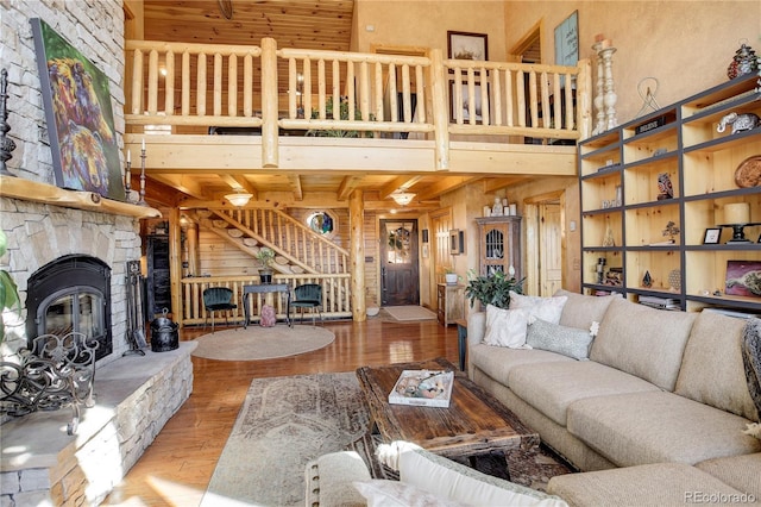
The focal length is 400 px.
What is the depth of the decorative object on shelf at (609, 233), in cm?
413.3
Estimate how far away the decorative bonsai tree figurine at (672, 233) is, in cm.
349.6
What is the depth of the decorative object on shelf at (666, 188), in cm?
349.4
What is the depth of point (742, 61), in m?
2.703
